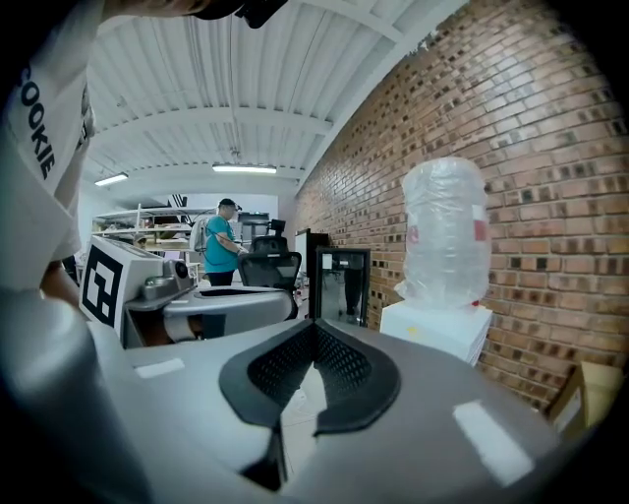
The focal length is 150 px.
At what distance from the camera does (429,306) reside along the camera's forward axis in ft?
1.16

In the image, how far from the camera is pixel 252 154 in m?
2.44

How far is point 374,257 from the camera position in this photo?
105.6 cm

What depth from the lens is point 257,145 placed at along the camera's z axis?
221.1cm

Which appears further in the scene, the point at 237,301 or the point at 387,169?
the point at 387,169

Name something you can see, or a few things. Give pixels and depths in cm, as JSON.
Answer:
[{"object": "dispenser", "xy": [438, 331], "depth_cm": 26.3}]

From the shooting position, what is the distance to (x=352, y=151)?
1.26 m

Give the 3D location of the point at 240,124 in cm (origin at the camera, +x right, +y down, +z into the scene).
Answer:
(-111.2, -181.8, 166.5)

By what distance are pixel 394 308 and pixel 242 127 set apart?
275.9 cm

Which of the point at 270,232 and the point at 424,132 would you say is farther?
the point at 270,232

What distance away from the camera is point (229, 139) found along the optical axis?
1.92 meters

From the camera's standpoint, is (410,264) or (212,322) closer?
(212,322)

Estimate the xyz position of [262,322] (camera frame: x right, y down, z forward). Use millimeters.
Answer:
(-43, 60, 109)

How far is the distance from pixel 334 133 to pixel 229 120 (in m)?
1.33

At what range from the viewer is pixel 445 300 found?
0.32 m

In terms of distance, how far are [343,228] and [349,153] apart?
0.77 meters

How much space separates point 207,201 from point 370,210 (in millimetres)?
4138

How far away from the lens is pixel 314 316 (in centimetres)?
104.9
